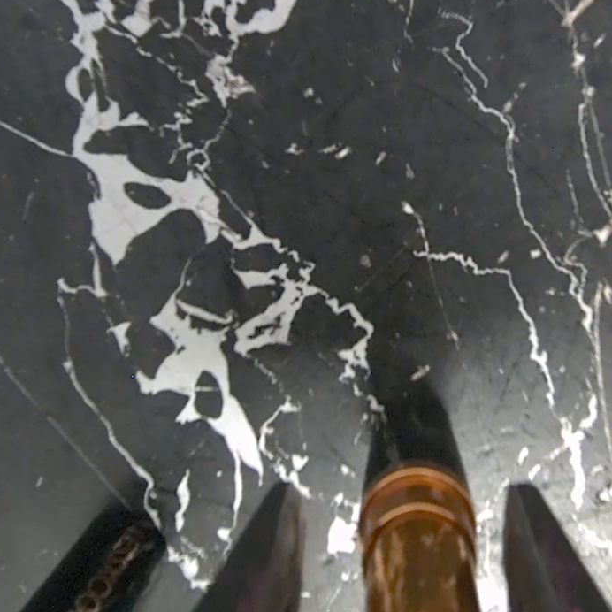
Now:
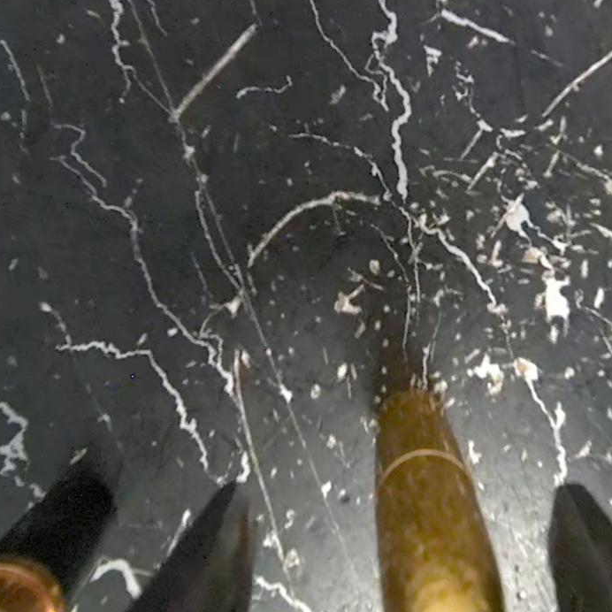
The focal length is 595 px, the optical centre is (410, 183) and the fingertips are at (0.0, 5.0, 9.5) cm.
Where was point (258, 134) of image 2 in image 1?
out of view
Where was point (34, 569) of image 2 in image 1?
[454, 479]
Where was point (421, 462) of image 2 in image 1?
out of view
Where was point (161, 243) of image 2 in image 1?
[536, 156]
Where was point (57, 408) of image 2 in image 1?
[406, 318]
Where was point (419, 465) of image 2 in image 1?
out of view
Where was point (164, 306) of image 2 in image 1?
[530, 224]
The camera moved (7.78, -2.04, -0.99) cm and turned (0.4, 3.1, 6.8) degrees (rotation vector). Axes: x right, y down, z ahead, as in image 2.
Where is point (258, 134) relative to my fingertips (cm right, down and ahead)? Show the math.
Same point in image 1: out of view, so can't triangulate
Estimated depth ≈ 14.0 cm
Right of the camera = (x - centre x) · depth / focal length = (258 - 410) · 14.0 / 595 = -3.6 cm
Down from the camera = (y - centre y) · depth / focal length = (134 - 183) · 14.0 / 595 = -1.2 cm
Offset = (right, down, depth) - fingertips = (-3.6, -1.2, 14.0) - (0.0, 5.0, 9.5) = (-3.6, -6.2, 4.5) cm
Between the fingers? no
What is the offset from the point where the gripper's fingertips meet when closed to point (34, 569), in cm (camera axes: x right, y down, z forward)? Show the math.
Same point in image 1: (454, 479)
Lens distortion: small
With the camera's turn undone = (454, 479) rotated by (-0.4, -3.1, -6.8) degrees = (457, 478)
Parallax in x = 457 - 34 = 423 px
Pixels from centre = 457 - 410 = 47 px
Depth = (focal length · move right - pixels from centre · move ahead) / parallax = (595 · 7.78 - 47 · (-0.99)) / 423 = (4629.1 - (-46.53)) / 423 = 4675.63 / 423 = 11.1 cm
Right of the camera ≈ -7.0 cm
Down from the camera ≈ 6.8 cm
Offset = (right, down, depth) - fingertips = (-7.0, 6.8, 11.1) - (0.0, 5.0, 9.5) = (-7.0, 1.8, 1.6) cm
Between the fingers? no
